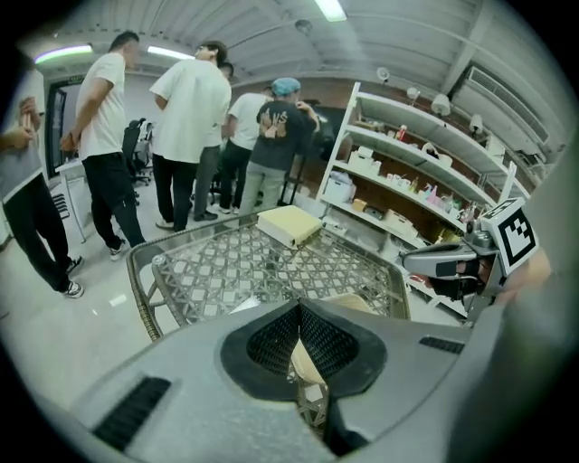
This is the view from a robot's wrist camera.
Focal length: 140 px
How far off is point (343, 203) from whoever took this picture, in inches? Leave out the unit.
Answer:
58.8
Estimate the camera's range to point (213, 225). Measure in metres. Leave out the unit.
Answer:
0.374
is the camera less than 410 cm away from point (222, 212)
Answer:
yes
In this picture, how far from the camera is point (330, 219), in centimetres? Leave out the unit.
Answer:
164.1
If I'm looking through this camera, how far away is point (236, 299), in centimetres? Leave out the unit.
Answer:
22.7
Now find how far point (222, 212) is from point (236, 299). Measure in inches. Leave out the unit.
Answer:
70.0
